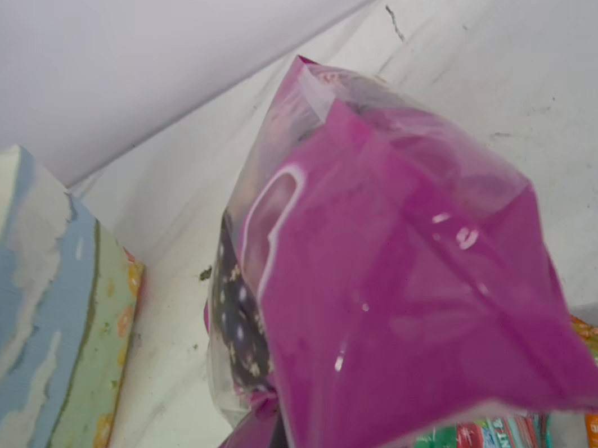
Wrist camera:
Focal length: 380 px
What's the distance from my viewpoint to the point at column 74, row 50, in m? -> 0.520
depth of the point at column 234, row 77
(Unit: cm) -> 59.6
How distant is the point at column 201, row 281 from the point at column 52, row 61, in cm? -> 37.1
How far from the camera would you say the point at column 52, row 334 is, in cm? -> 33.9
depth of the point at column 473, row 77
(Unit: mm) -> 382
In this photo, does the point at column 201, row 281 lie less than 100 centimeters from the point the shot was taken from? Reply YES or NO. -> YES.
